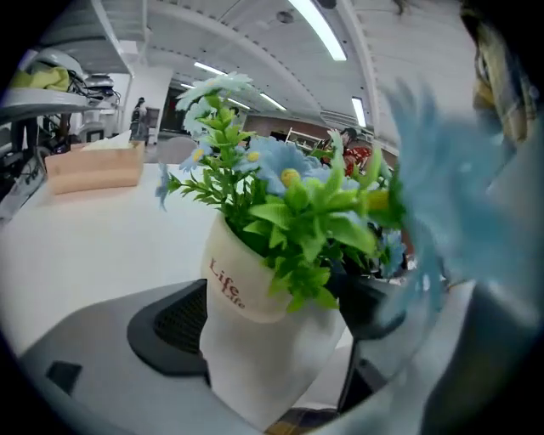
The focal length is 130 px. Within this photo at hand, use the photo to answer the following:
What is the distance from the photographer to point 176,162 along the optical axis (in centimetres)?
80.8

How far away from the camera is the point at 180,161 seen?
0.822 metres

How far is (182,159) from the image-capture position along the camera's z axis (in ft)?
2.708

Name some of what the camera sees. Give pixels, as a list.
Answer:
- white flower pot (245, 276)
